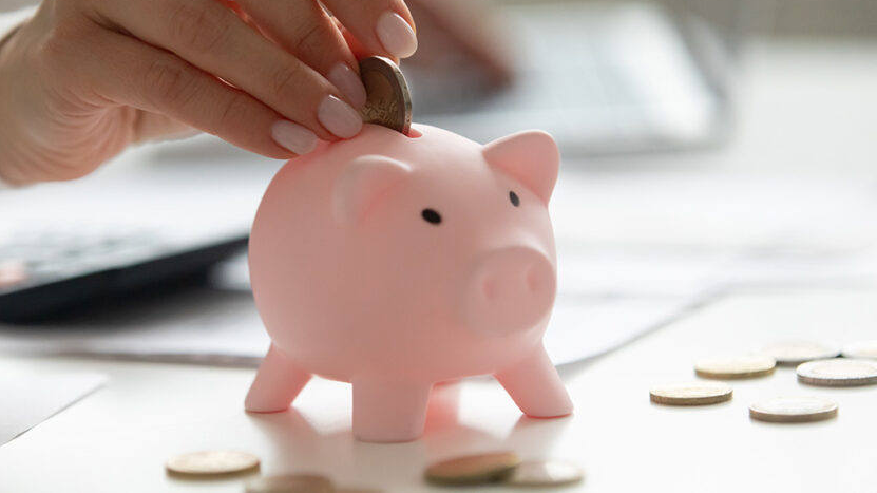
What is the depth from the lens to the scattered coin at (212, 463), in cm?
60.3
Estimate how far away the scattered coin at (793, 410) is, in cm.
62.9
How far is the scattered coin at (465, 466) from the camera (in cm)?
59.0
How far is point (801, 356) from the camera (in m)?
0.704
